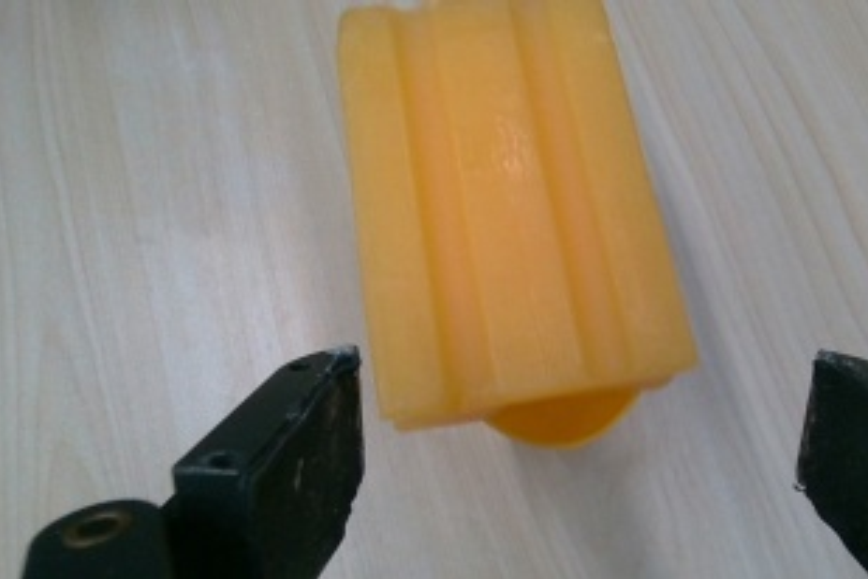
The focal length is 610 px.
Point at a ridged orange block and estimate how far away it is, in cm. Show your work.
Position in the image: (529, 316)
Edge pixels: (361, 238), (657, 206)
Apparent size = sqrt((657 - 361)^2 + (238 - 206)^2) = 298 px
Real size: about 6.9 cm
Depth = focal length * real size / apparent size = 610 * 6.9 / 298 = 14.1 cm
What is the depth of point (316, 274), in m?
0.230
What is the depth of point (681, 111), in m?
0.253
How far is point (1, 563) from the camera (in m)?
0.200
